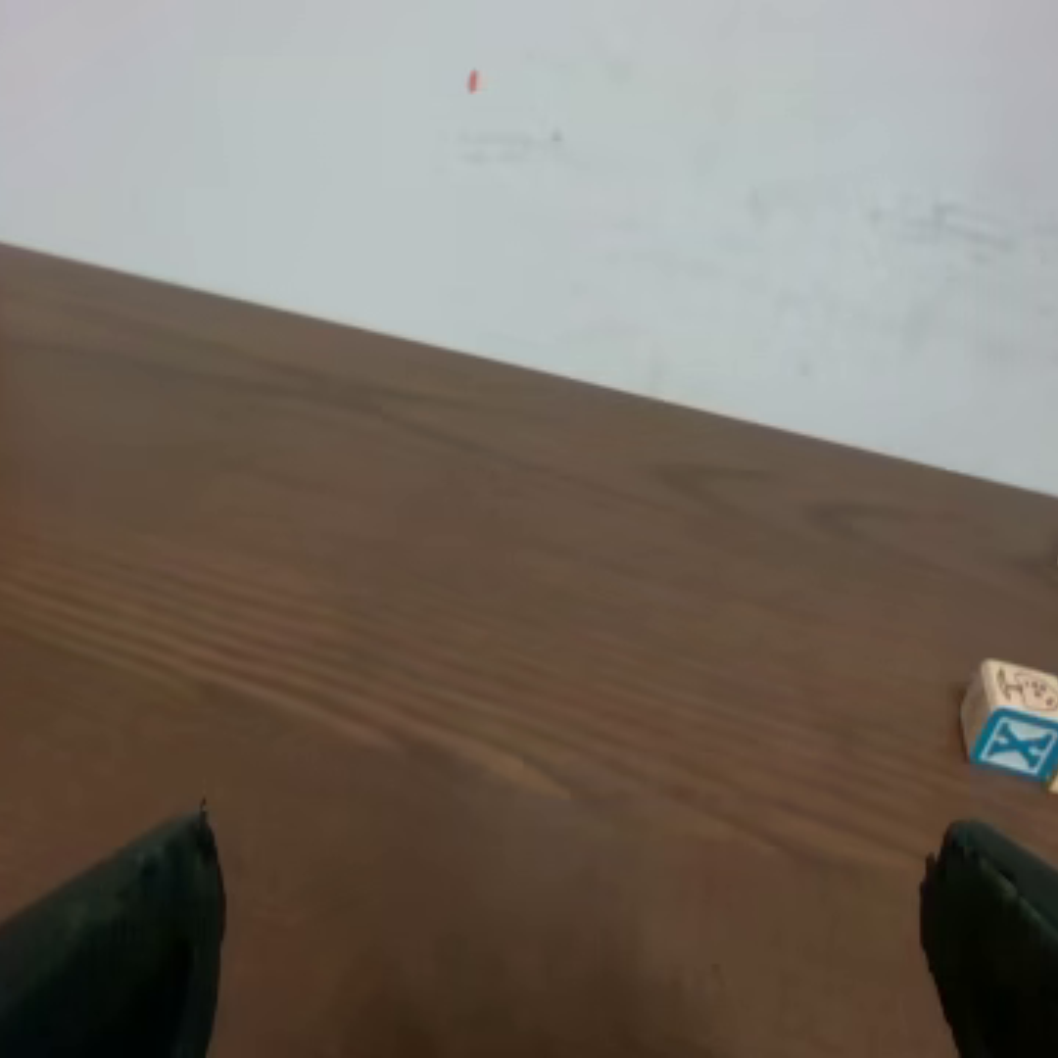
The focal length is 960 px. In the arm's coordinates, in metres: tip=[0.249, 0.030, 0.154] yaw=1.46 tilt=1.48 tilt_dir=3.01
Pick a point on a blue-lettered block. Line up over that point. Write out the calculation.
Blue-lettered block: at (1018, 721)
Where the gripper would land: below the image
Offset right in the image ≈ 0.194 m
Offset up in the image ≈ 0.203 m
Image right, in the arm's axes = (cos(yaw), sin(yaw)) = (cos(1.46), sin(1.46)) = (0.111, 0.994)
Image up, in the arm's axes = (-sin(yaw), cos(yaw)) = (-0.994, 0.111)
Move = offset right · image right + offset up · image up = 0.194 · (0.111, 0.994) + 0.203 · (-0.994, 0.111) = (-0.180, 0.215) m
Target = tip + move = (0.249, 0.030) + (-0.180, 0.215) = (0.069, 0.245) m
Distance to move = √((-0.180)² + 0.215²) = 0.280 m
Lined up before moving (within 0.02 m)? 0.280 ≥ 0.02, so no
